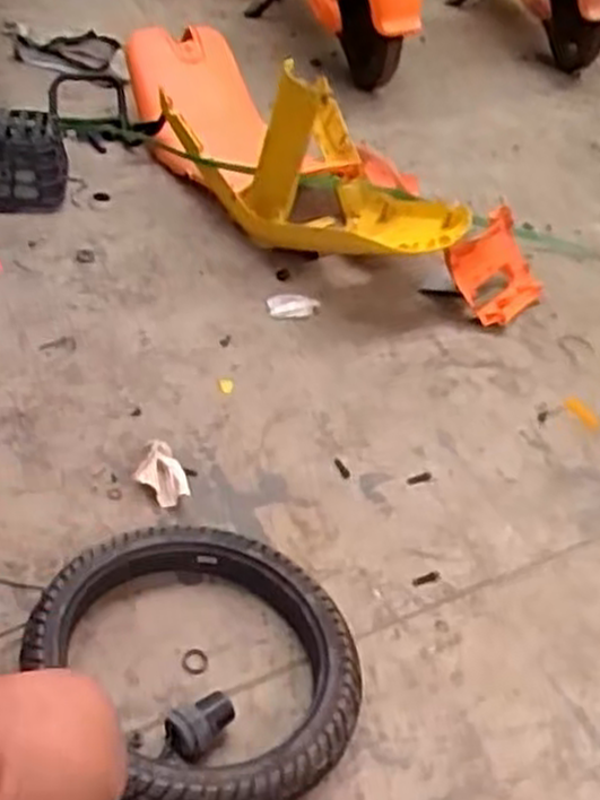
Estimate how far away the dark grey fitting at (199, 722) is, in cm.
95.2
